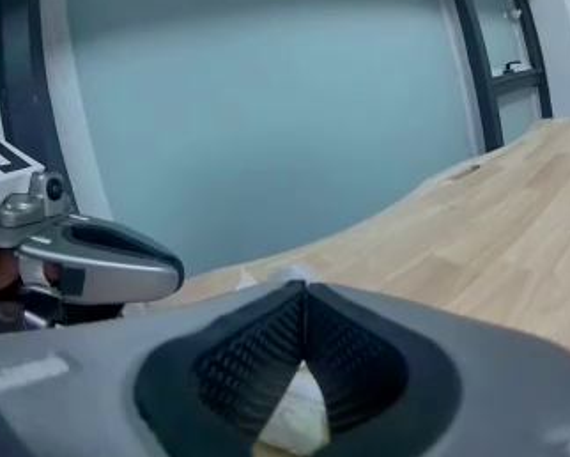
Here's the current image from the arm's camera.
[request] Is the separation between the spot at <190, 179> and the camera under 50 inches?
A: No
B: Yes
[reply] B
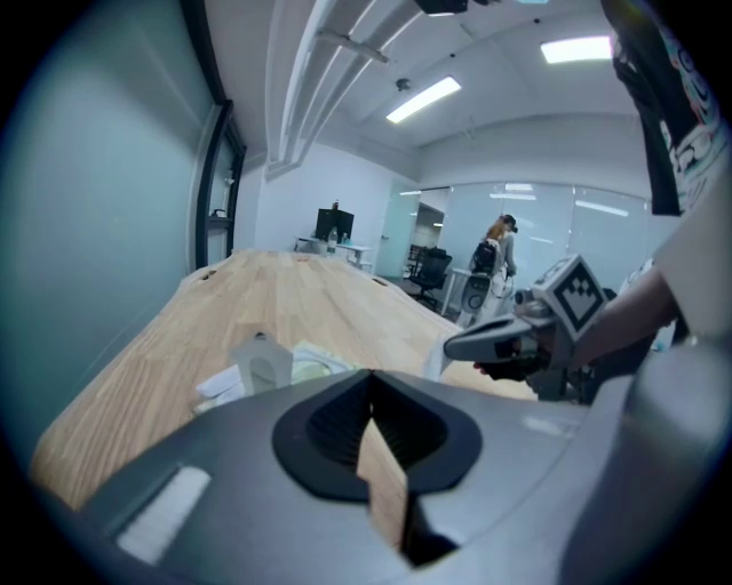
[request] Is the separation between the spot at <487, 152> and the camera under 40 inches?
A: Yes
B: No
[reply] B
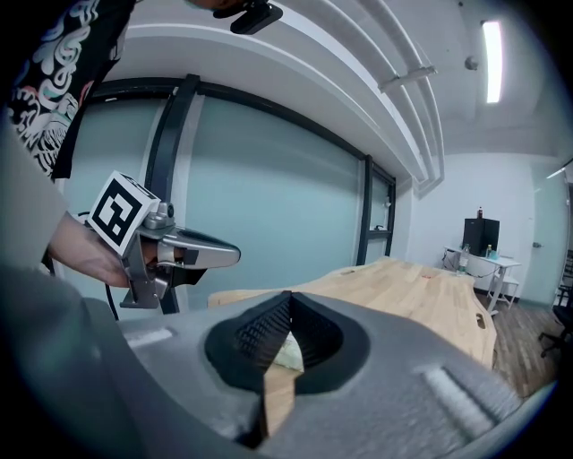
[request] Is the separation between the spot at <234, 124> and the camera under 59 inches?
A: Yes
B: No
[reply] A
